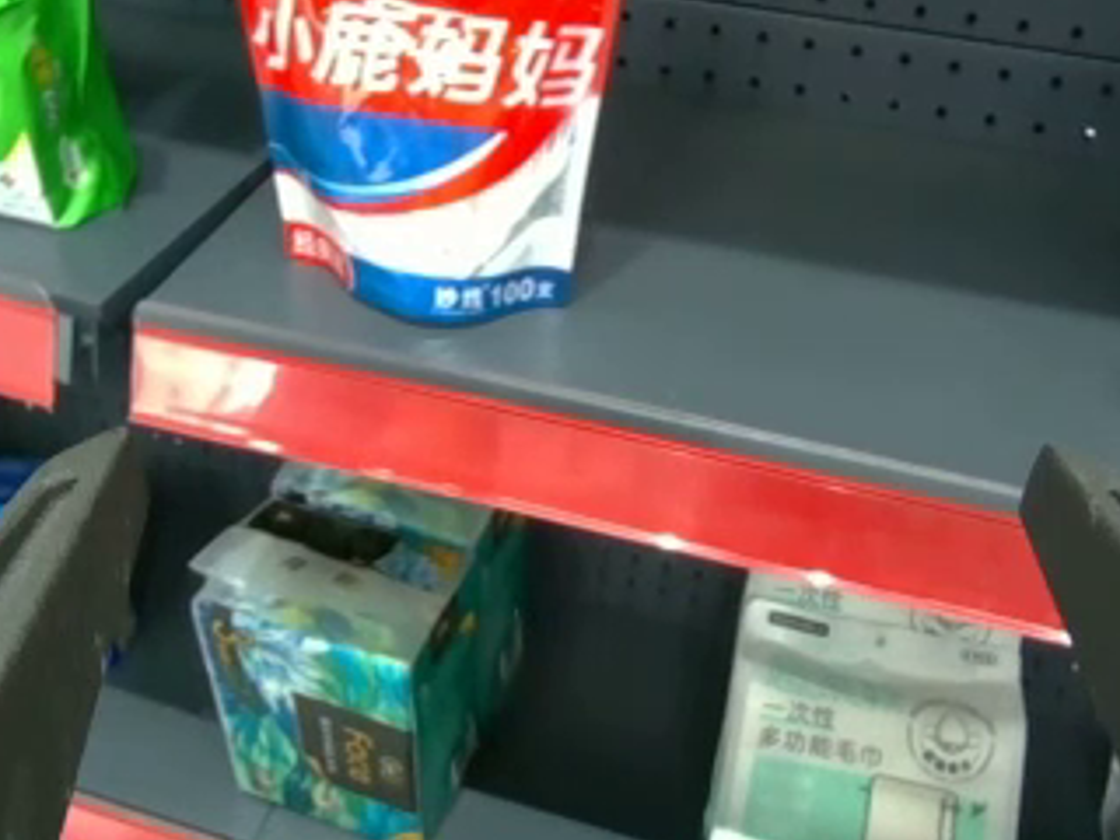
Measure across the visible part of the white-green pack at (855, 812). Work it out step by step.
True span ~ 16.9 cm
Endpoints: (712, 789), (1016, 839)
Span in the image = sqrt((1016 - 712)**2 + (839 - 789)**2) = 308 px
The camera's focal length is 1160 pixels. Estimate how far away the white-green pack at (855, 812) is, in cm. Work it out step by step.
Depth = focal length * true span / span in the image = 1160 * 16.9 / 308 = 63.6 cm
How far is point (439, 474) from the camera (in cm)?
41.8
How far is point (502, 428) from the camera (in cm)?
41.0
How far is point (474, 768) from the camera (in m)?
0.739
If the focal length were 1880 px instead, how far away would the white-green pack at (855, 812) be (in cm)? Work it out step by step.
Depth = focal length * true span / span in the image = 1880 * 16.9 / 308 = 103.2 cm
